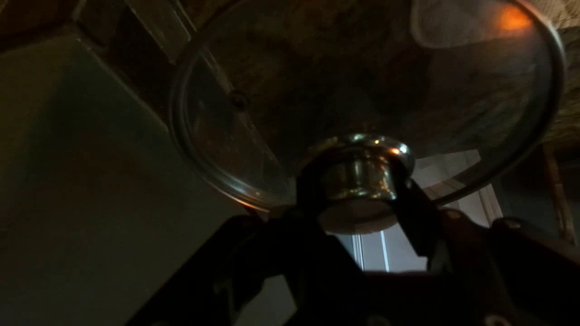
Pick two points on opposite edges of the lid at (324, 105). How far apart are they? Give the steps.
Real span ≈ 19.0 cm
Edge pixels: (170, 105), (556, 105)
Apparent span = 556 − 170 = 386 px
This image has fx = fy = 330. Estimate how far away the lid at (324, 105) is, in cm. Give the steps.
Depth = focal length × real span / apparent span = 330 × 19.0 / 386 = 16.2 cm
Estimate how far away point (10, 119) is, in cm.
17.0
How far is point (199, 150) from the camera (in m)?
0.20
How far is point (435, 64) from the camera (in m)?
0.15
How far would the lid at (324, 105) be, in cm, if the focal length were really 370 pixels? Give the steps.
Depth = focal length × real span / apparent span = 370 × 19.0 / 386 = 18.2 cm
